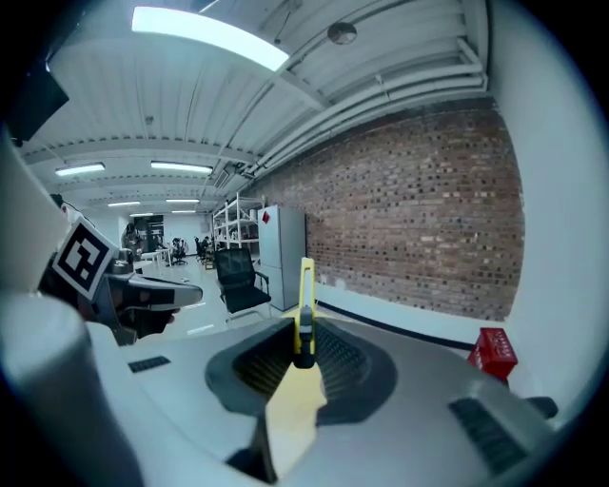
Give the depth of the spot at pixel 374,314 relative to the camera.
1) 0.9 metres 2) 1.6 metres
2)
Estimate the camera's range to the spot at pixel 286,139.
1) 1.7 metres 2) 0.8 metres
1)
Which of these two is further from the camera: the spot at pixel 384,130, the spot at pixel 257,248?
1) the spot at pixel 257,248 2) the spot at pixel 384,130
1)
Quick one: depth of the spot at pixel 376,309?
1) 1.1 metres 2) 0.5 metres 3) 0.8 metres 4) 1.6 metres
4)
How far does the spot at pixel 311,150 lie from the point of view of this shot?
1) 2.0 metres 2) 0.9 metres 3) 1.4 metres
1)
